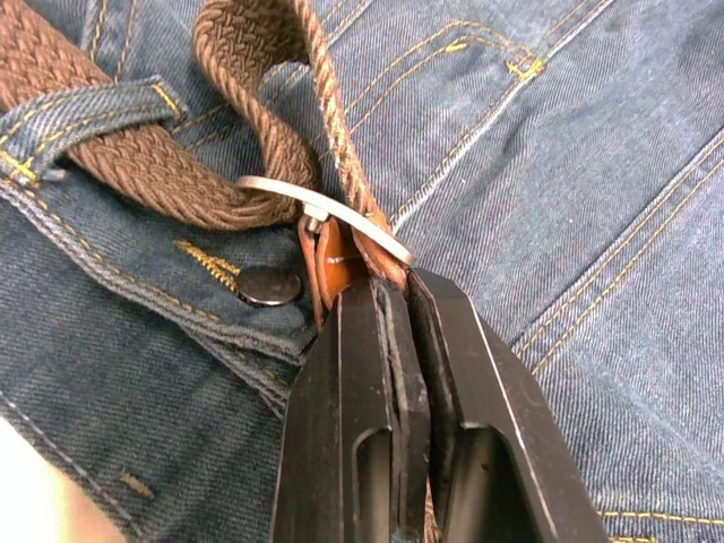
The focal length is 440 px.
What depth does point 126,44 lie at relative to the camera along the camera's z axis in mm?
142

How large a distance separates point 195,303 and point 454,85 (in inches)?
4.90

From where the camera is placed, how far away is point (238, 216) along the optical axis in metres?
0.107

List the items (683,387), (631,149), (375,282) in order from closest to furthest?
(375,282) → (683,387) → (631,149)

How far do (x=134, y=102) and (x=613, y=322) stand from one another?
0.519 ft

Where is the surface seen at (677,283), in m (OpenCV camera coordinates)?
(0.113, 0.006, 0.159)

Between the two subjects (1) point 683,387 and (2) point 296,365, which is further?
(1) point 683,387

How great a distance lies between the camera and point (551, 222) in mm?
155

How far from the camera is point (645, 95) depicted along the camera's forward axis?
194 mm

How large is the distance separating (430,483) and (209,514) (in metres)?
0.060

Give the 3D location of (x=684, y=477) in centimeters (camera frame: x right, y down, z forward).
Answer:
(8.9, 5.8, 12.2)

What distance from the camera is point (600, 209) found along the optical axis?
16.4 cm

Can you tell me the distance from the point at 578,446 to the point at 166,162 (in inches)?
5.19

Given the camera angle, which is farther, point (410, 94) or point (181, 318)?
point (410, 94)

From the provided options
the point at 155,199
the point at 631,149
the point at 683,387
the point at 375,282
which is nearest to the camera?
the point at 375,282

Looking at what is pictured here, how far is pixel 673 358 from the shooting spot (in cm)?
14.6

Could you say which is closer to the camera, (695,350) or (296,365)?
(296,365)

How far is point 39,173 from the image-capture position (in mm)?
99

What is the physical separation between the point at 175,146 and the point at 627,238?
15.4 cm

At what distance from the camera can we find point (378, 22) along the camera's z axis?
0.170 m

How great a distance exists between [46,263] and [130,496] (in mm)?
60

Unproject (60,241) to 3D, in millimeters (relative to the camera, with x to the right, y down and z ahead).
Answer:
(-69, -6, 101)

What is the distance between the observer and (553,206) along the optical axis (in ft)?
0.519
